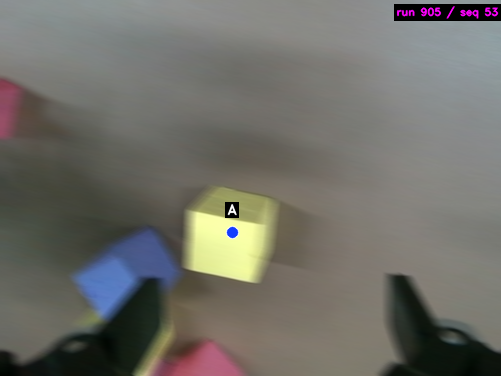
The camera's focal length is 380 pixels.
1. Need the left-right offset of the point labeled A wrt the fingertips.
0.047 m to the left
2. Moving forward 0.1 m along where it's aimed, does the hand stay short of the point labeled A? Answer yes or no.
Yes
